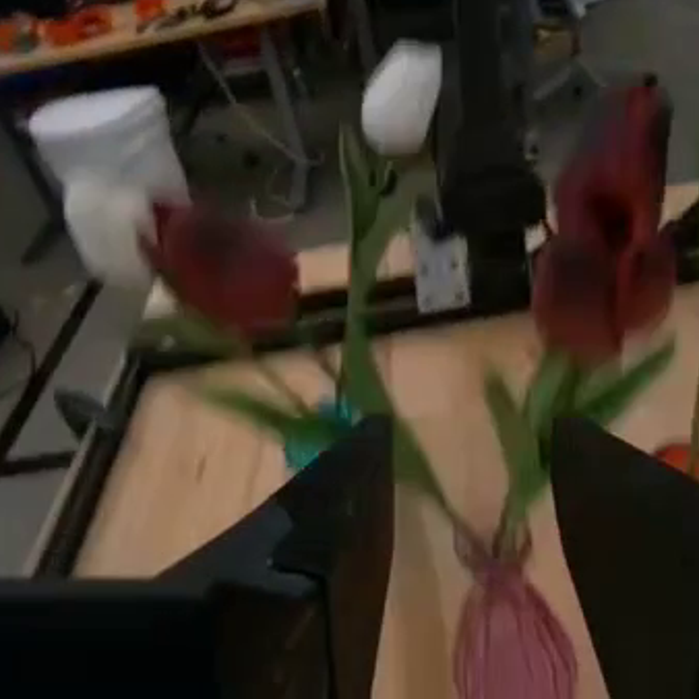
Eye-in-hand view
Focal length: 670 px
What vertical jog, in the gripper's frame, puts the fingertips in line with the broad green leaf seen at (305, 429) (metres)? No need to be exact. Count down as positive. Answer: 0.06
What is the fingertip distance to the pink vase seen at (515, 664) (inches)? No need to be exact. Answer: 11
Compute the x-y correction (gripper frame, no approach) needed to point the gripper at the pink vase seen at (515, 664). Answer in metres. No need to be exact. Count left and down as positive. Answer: -0.04, 0.22
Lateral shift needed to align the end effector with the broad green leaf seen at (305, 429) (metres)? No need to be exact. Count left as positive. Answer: 0.05
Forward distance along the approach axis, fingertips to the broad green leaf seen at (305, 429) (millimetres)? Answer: 111
